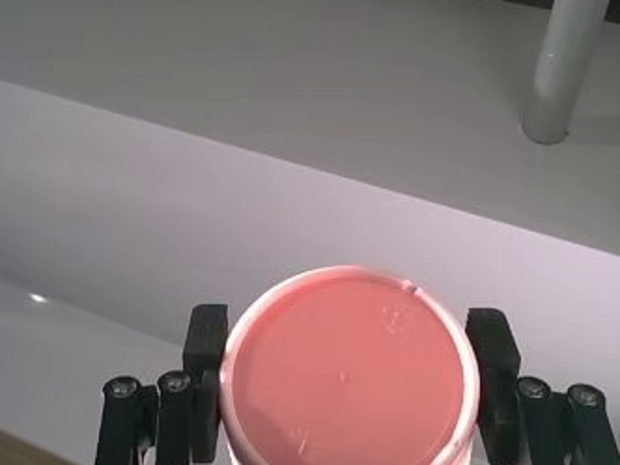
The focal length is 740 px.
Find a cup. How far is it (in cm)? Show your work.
Position in the image: (346, 380)
Endpoints: (221, 374), (479, 374)
Apparent size = 479 − 221 = 258 px
Real size ≈ 5.2 cm
Distance from the camera = focal length × real size / apparent size = 740 × 5.2 / 258 = 14.9 cm
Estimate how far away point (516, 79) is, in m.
0.84
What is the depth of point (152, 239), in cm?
99.8
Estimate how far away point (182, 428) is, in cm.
13.5
